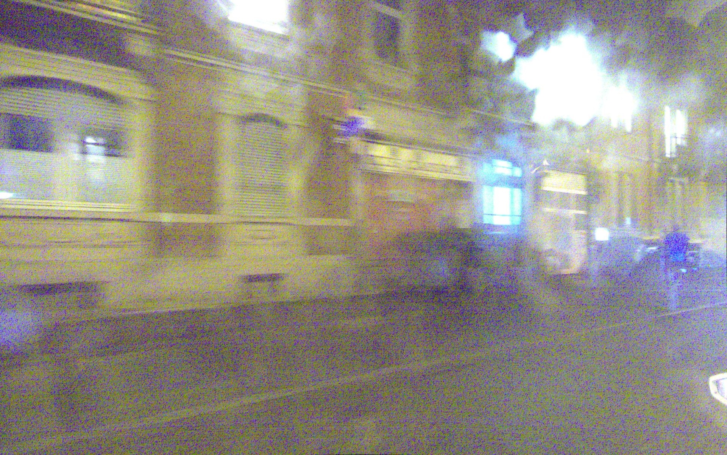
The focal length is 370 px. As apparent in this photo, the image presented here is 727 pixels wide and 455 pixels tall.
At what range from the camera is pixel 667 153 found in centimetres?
1672

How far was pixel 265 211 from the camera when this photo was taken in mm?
7646

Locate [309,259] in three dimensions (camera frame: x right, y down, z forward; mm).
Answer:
(-1205, 600, 7862)

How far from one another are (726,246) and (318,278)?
2291 centimetres

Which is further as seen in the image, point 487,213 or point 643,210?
point 643,210

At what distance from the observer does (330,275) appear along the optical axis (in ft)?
26.6

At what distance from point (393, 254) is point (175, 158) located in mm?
5097

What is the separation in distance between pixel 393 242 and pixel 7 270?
274 inches

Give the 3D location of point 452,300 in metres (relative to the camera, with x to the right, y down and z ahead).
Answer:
(1.90, 1.48, 8.18)

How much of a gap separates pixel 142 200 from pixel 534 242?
1054 cm

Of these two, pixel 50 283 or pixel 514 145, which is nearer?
pixel 50 283

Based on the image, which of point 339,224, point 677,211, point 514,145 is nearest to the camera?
point 339,224

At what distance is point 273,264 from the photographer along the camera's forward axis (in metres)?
7.51

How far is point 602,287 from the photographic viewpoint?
32.3 feet

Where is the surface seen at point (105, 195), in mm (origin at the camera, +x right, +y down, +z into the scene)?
(-4475, -567, 6403)

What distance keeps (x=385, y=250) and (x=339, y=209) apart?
1.53 meters

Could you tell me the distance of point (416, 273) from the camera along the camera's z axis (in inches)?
327

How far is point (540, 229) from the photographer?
11.9m

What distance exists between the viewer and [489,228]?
11.0m

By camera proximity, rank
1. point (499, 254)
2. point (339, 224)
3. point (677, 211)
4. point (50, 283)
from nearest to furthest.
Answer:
point (50, 283) → point (339, 224) → point (499, 254) → point (677, 211)

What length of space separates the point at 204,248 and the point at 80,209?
1992mm

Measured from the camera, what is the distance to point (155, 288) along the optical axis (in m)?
6.41

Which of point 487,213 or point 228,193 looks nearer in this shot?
point 228,193
